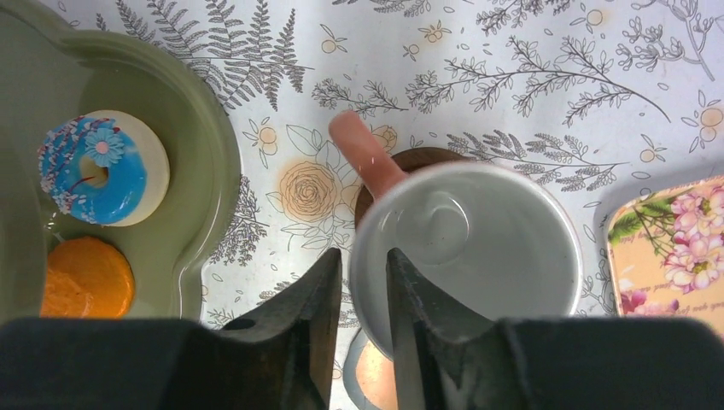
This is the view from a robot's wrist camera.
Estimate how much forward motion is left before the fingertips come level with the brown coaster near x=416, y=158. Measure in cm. Around 8.8 centimetres to go.
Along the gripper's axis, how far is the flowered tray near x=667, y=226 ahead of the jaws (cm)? About 5.5 centimetres, forward only.
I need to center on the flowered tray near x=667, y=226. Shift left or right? Right, judging by the image.
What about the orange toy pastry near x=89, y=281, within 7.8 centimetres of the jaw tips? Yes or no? No
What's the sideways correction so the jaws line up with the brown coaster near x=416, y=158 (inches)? For the brown coaster near x=416, y=158: 1.3 inches to the right.
